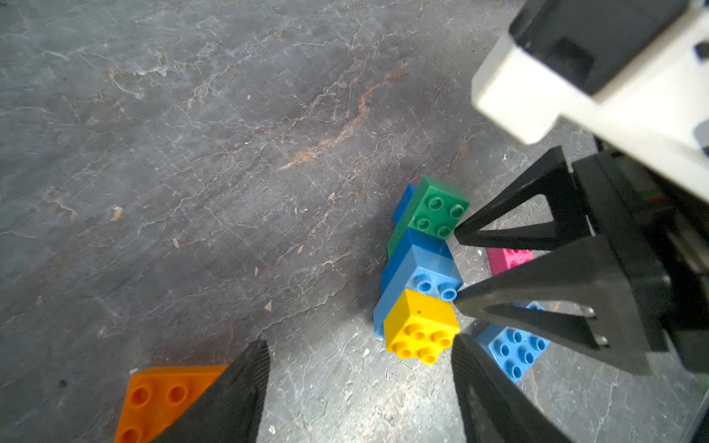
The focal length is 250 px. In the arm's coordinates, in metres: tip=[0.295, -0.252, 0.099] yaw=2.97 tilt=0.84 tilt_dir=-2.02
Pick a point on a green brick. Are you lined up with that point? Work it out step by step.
Green brick: at (437, 206)
Where the gripper would land if lowered vertically: (321, 333)
Error right in the image ≈ 0.065 m
Error up in the image ≈ 0.076 m
Image right, in the arm's axes = (cos(yaw), sin(yaw)) = (cos(2.97), sin(2.97)) = (-0.985, 0.171)
Image up, in the arm's axes = (-sin(yaw), cos(yaw)) = (-0.171, -0.985)
Move = error right × image right + error up × image up = 0.065 × (-0.985, 0.171) + 0.076 × (-0.171, -0.985) = (-0.077, -0.064) m
Target = tip + move = (0.295, -0.252) + (-0.077, -0.064) = (0.218, -0.316) m
Length of the move = √((-0.077)² + (-0.064)²) = 0.100 m
Lined up (within 0.02 m)? 0.100 ≥ 0.02, so no
